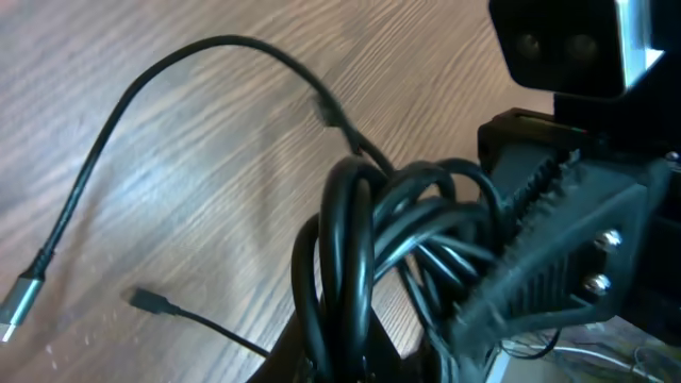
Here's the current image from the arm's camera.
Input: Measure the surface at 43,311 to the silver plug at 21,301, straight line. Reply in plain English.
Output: Straight-line distance, the surface at 43,311 to the silver plug at 21,301: 13 millimeters.
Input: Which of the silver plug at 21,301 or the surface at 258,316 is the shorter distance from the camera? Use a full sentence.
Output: From the camera's viewpoint, the closer of the silver plug at 21,301 and the surface at 258,316 is the silver plug at 21,301.
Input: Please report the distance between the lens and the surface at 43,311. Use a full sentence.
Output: In camera coordinates, the surface at 43,311 has a depth of 222 millimeters.
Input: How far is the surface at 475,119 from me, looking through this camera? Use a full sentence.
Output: Seen from the camera, the surface at 475,119 lies at a depth of 451 millimeters.
